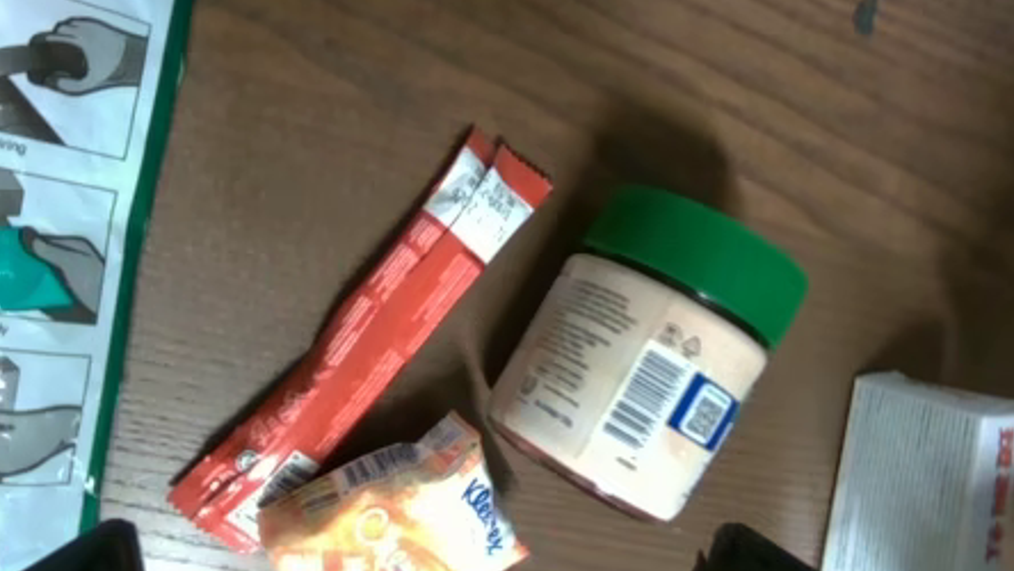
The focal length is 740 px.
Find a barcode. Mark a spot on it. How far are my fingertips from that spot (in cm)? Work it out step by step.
Where the fingertips would meet: at (409, 563), depth ≈ 9.5 cm
Barcode: at (656, 380), depth ≈ 20.3 cm
Forward = object depth - fingertip depth = 20.3 - 9.5 = 10.8 cm
Right of the fingertips ≈ 6.6 cm
Down from the fingertips ≈ -1.2 cm
Straight-line distance = sqrt(forward^2 + right^2 + down^2) = sqrt(10.8^2 + 6.6^2 + (-1.2)^2) = 12.7 cm
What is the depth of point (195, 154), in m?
0.222
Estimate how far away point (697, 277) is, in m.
0.204
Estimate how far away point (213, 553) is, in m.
0.242
